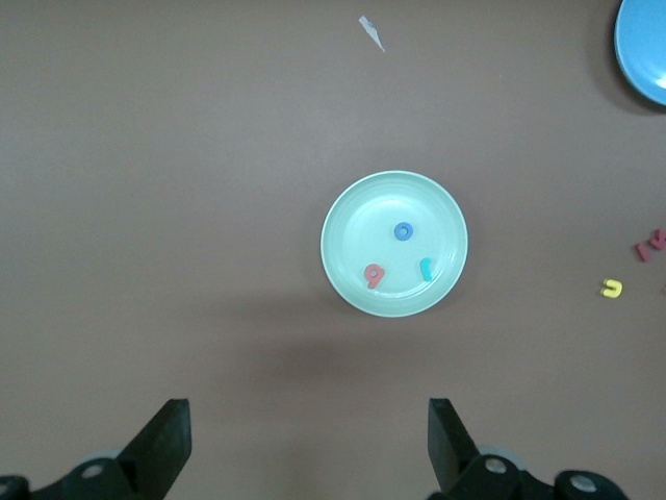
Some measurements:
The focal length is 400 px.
* **measured depth of pixel (526,170):** 554 mm
* **measured depth of pixel (200,136):** 545 mm
* **measured depth of pixel (368,461):** 604 mm
* **measured depth of pixel (33,383):** 586 mm
* **measured depth of pixel (613,355):** 588 mm
